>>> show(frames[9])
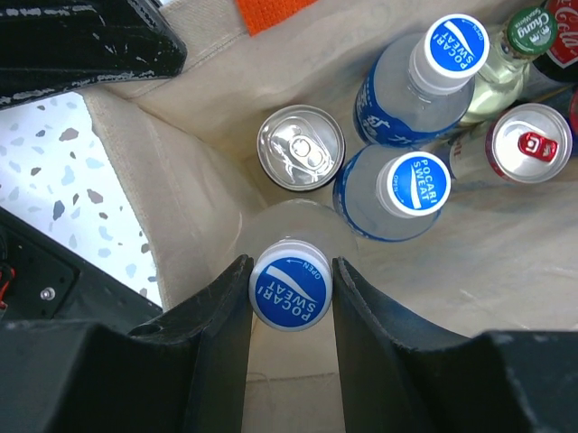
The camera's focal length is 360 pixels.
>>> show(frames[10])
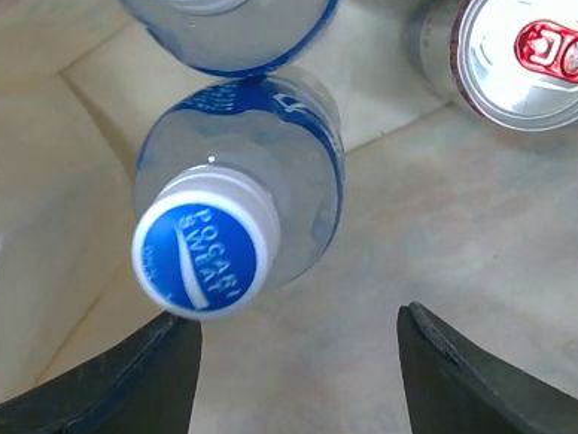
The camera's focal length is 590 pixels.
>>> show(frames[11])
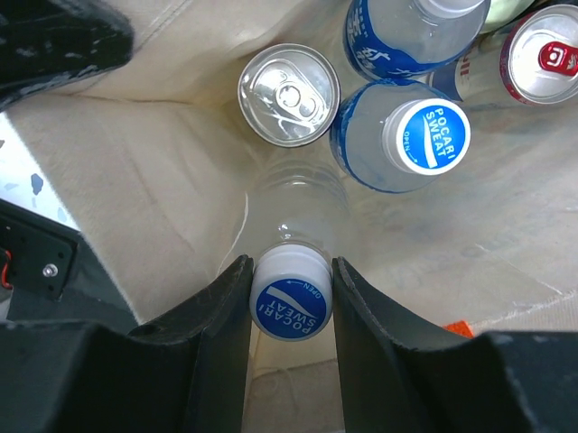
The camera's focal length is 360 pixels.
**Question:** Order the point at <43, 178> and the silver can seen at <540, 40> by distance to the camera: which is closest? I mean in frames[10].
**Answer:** the silver can seen at <540, 40>

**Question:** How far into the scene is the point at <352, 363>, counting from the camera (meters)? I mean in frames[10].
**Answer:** 0.205 m

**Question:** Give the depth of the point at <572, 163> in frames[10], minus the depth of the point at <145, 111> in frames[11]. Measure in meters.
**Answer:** 0.086 m

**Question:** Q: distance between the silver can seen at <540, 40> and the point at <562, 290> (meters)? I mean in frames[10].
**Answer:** 0.079 m

